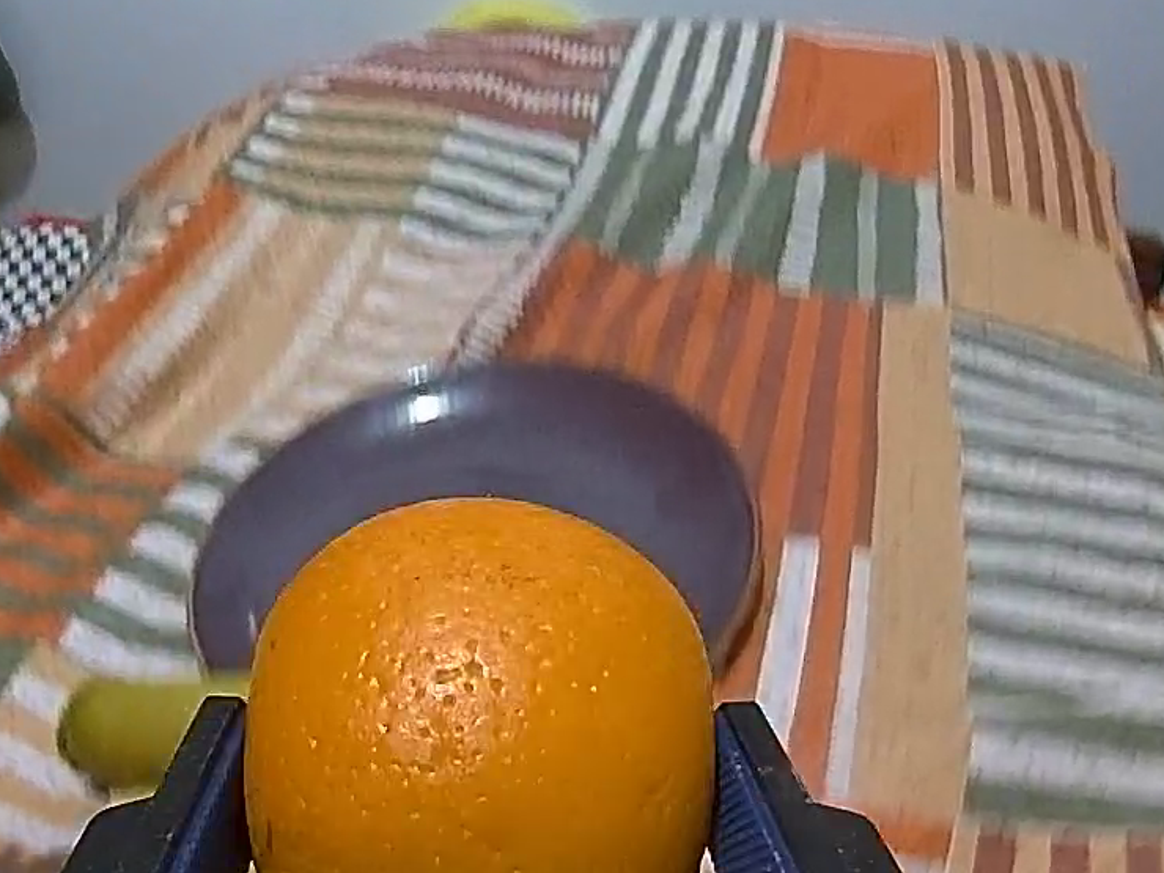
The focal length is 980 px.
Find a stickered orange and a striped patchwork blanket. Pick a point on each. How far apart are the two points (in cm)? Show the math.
Stickered orange: at (480, 691), depth ≈ 9.7 cm
Striped patchwork blanket: at (1109, 691), depth ≈ 24.9 cm
Offset in the image plane ≈ 20.0 cm
Depth offset = 24.9 - 9.7 = 15.2 cm
Straight-line distance = √(offset in the image plane² + depth offset²) = √(20.0² + 15.2²) = 25.1 cm
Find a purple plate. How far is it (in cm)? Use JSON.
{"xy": [584, 442], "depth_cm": 36.2}
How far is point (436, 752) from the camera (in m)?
0.095
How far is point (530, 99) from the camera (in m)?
0.582
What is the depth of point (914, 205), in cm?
49.2
